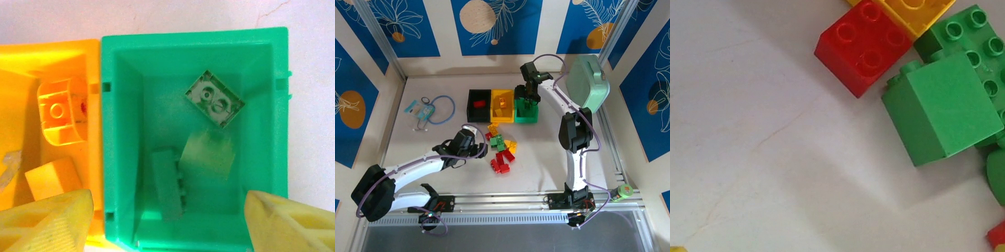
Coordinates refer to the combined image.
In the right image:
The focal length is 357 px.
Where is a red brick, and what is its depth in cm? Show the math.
Location: (862, 47)
Endpoints: (833, 72), (889, 18)
Size in pixels = √((889 − 833)² + (72 − 18)²) = 78 px
Physical size ≈ 3.6 cm
Depth = focal length × physical size / size in pixels = 357 × 3.6 / 78 = 16.5 cm
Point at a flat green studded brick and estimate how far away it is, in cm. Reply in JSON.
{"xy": [989, 60], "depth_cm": 17.2}
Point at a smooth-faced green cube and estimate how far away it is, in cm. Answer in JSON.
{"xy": [940, 104], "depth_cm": 14.8}
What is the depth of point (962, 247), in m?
0.169
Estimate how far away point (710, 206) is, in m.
0.151
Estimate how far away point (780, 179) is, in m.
0.159
